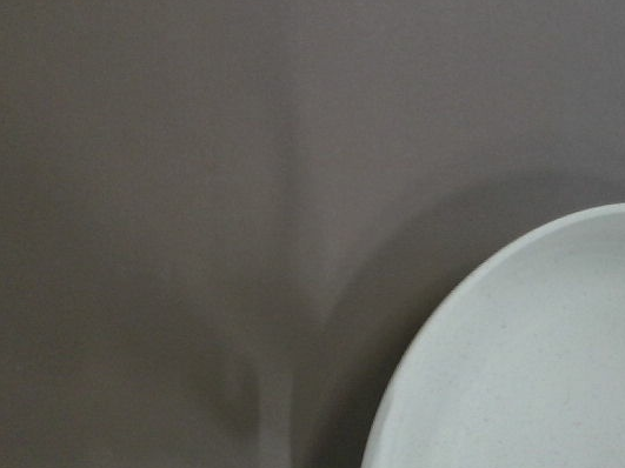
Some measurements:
Distance of the point at (x=513, y=122) from the lens (millimetres)? Digits only.
Answer:
191
The point at (x=153, y=334): more than 200mm from the lens or not? Write 1 for yes and 0 for no.
Answer:
0
Can you tell if the point at (x=97, y=104) is more than 71mm away from the camera? Write 1 for yes and 0 for no.
Answer:
1
How far into the scene is the point at (x=606, y=269), counting from the camera (millimetres)? Digits only.
Answer:
192
Tell me how far into the scene the point at (x=611, y=82) sits, measured from the camera. [millimetres] Digits only.
Answer:
200
Can you tell how far the point at (x=365, y=305) is from the camera (millimetres)? Digits only.
Answer:
181
